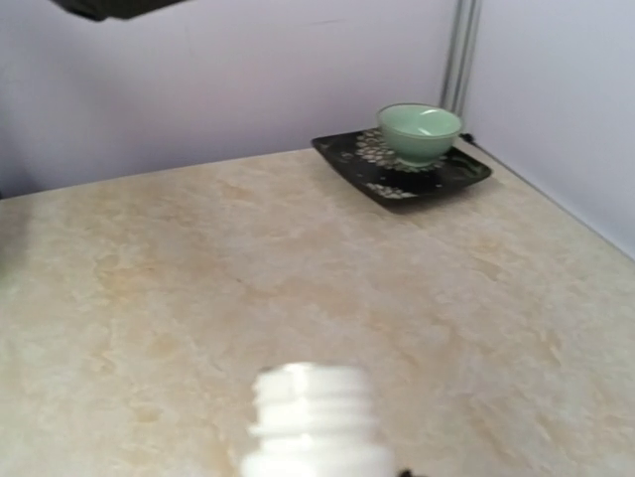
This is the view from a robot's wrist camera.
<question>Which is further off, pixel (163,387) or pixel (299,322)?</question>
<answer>I'd go with pixel (299,322).</answer>
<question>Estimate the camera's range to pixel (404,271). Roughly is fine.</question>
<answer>Maybe 0.52 m.</answer>
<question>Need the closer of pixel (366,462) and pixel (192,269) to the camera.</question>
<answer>Pixel (366,462) is closer to the camera.</answer>
